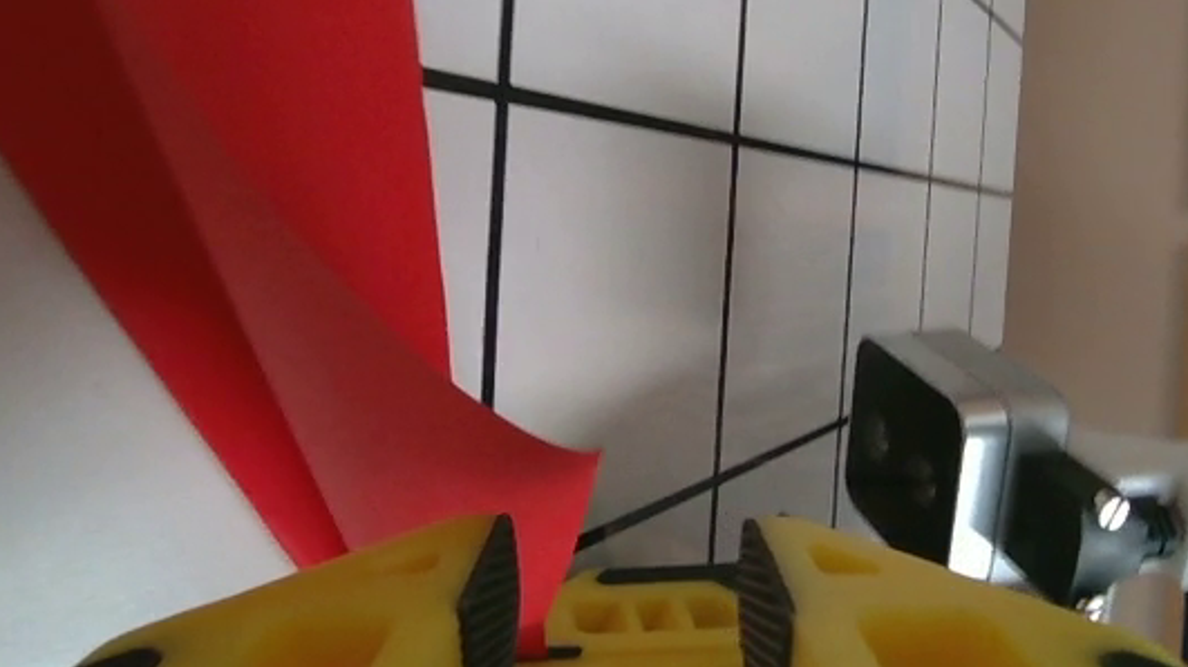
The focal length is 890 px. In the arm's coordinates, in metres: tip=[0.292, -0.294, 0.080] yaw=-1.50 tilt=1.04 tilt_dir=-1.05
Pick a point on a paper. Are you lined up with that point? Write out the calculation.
Paper: pixel (200, 104)
Where the gripper would land, going straight down: (238, 442)
Offset right in the image ~ -0.005 m
Offset up in the image ~ 0.049 m
Image right, in the arm's axes = (cos(yaw), sin(yaw)) = (cos(-1.50), sin(-1.50)) = (0.071, -0.997)
Image up, in the arm's axes = (-sin(yaw), cos(yaw)) = (0.997, 0.071)
Move = offset right * image right + offset up * image up = -0.005 * (0.071, -0.997) + 0.049 * (0.997, 0.071) = (0.048, 0.008) m
Goal = tip + move = (0.292, -0.294) + (0.048, 0.008) = (0.340, -0.286) m
Length of the move = sqrt(0.048**2 + 0.008**2) = 0.049 m
Lined up (within 0.02 m)? 0.049 >= 0.02, so no
